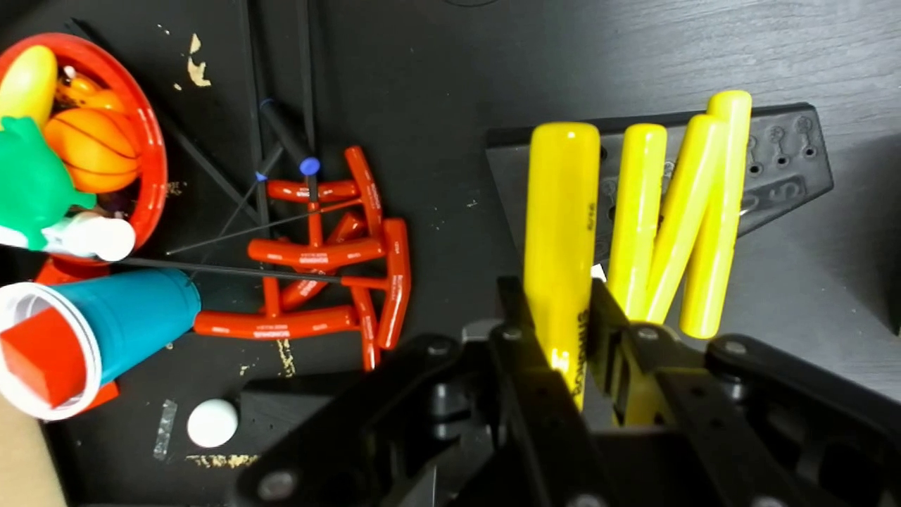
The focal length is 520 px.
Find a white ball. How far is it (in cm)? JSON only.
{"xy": [214, 416], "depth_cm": 44.7}
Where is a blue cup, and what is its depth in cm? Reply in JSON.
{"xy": [139, 305], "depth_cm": 39.3}
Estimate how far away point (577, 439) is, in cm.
8.4
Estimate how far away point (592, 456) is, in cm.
7.8
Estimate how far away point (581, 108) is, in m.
0.35
